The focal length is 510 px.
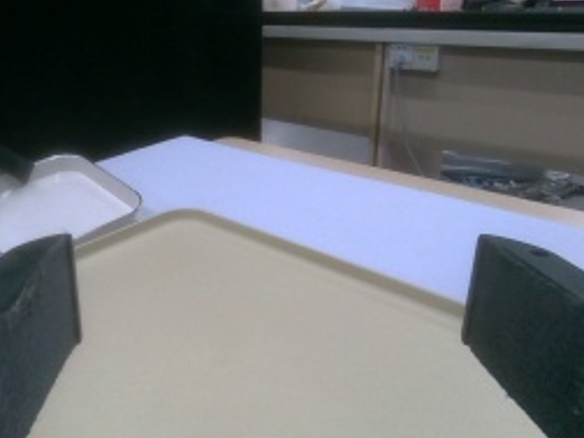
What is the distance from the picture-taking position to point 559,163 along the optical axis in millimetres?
990

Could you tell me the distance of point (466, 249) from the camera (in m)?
0.45

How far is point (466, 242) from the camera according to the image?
45.7 cm

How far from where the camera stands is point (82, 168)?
568 mm
